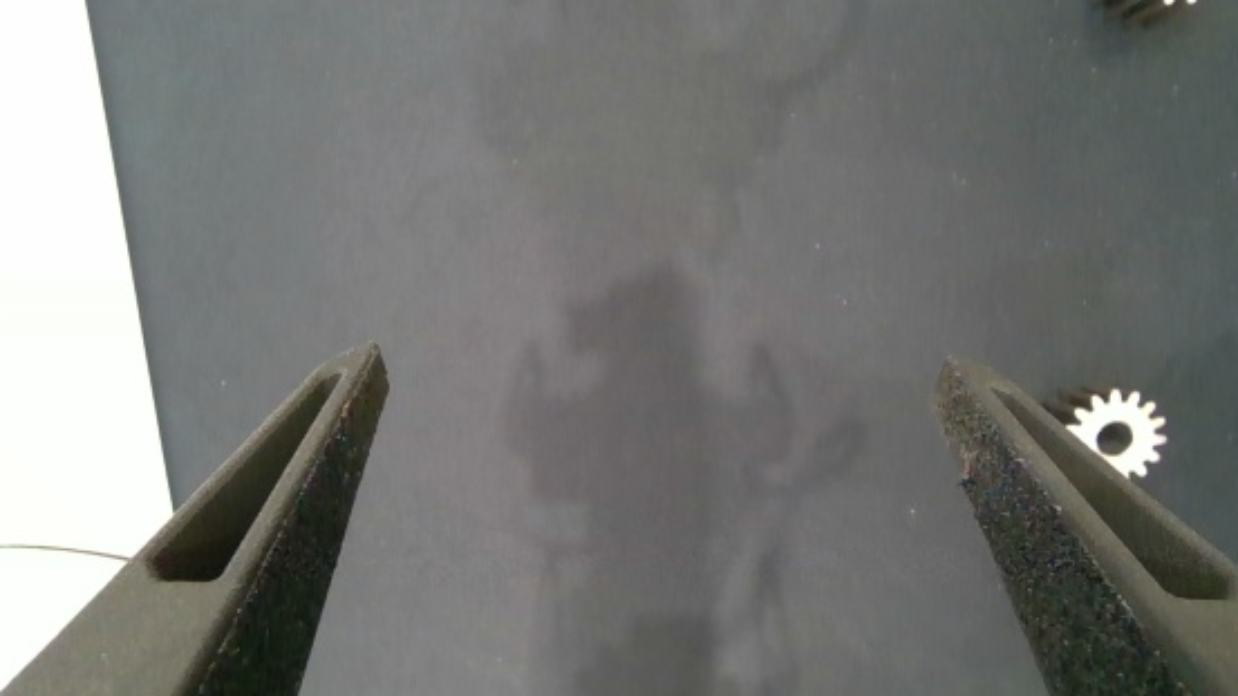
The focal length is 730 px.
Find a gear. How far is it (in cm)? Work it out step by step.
Pixel: (1115, 421)
Edges: (1079, 392), (1158, 454)
Span in the image = √((1158 - 1079)² + (454 - 392)²) = 100 px
Actual span ≈ 4.1 cm
Distance = focal length × actual span / span in the image = 730 × 4.1 / 100 = 29.9 cm
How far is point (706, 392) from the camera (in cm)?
33.7
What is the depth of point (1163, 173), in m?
0.308
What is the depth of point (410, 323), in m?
0.339
